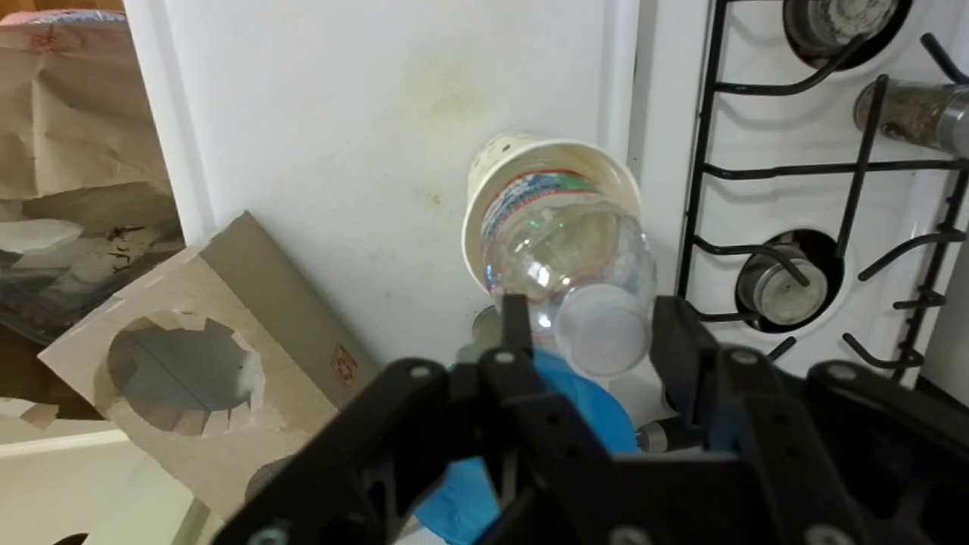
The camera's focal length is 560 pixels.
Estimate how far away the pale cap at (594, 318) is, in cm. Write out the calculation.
Actual span ≈ 2.9 cm
Edge pixels: (577, 287), (623, 372)
Span in the image = √((623 - 577)² + (372 - 287)²) = 97 px
Distance from the camera = focal length × actual span / span in the image = 560 × 2.9 / 97 = 16.7 cm
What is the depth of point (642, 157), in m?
0.404
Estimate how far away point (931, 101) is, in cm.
37.0
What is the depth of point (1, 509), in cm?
72.7
